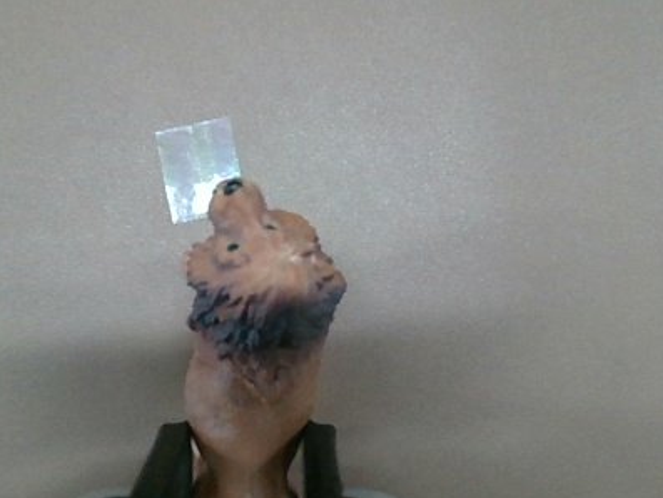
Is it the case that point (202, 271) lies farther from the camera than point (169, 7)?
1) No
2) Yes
1
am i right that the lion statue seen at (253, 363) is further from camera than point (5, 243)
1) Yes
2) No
2
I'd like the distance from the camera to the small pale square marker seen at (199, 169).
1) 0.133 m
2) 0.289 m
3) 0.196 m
3
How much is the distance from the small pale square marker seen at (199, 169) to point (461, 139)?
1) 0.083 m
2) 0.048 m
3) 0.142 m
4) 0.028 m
1
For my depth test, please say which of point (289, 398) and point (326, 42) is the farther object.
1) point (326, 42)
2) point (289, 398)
1
